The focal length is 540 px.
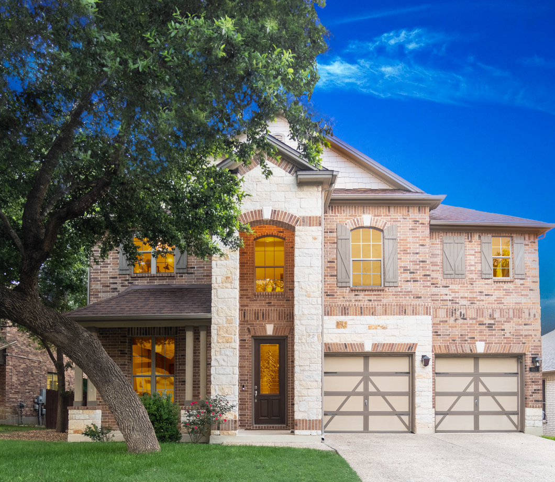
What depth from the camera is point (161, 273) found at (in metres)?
16.7

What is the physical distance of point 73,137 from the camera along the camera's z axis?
969 cm

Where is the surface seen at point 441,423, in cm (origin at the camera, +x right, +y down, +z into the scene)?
(499, 555, 1623)

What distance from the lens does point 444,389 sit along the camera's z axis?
1635 cm

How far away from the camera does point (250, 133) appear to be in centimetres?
997

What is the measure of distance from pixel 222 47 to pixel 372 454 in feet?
29.0

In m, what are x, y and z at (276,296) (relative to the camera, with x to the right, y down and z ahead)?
(-0.02, 1.56, 15.11)

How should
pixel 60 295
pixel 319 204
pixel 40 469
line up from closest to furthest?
pixel 40 469 < pixel 319 204 < pixel 60 295

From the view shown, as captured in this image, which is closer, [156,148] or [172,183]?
[156,148]

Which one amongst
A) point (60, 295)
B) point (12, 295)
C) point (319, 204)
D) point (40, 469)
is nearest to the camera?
point (40, 469)

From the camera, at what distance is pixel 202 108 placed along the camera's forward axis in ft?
30.2

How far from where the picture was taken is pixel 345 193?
16.5 metres

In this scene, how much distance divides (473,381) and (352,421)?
157 inches

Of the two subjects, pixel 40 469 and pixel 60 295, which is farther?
pixel 60 295

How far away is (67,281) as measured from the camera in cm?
1766

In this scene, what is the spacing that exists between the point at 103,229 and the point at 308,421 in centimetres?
674

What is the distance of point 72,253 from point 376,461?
341 inches

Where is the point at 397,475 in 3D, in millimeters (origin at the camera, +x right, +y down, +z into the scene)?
(2110, 4136, 9377)

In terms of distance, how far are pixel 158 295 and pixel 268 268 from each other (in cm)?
338

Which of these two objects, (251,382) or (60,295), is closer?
(251,382)

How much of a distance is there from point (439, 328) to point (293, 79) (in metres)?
10.2

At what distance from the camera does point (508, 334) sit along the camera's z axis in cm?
1638

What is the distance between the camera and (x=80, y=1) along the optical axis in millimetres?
7068
